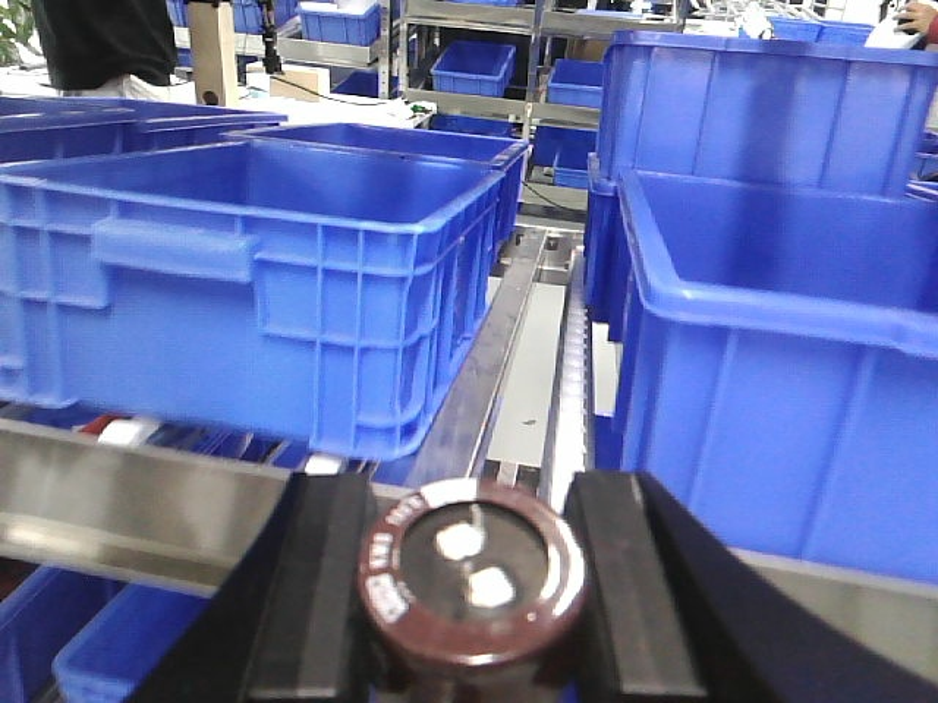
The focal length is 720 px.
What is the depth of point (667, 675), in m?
0.07
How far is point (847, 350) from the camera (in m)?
0.35
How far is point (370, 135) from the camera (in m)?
1.23
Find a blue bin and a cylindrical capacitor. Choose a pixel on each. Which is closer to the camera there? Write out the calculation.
Blue bin: at (780, 381), depth ≈ 36.7 cm
Cylindrical capacitor: at (474, 570), depth ≈ 8.7 cm
Comparison: 8.7 < 36.7
Closer: cylindrical capacitor
